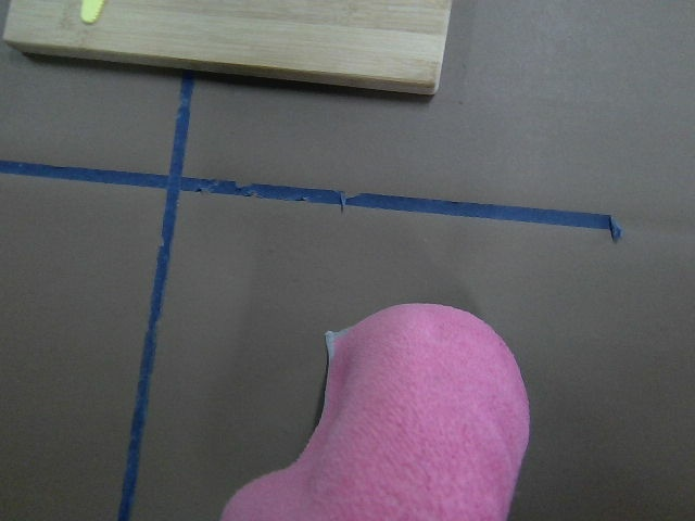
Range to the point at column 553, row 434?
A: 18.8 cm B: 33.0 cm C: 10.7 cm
B

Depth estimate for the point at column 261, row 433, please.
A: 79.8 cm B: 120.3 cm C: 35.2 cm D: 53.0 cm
C

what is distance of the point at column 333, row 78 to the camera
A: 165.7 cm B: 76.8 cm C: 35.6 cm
C

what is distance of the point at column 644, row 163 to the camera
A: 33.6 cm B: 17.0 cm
A

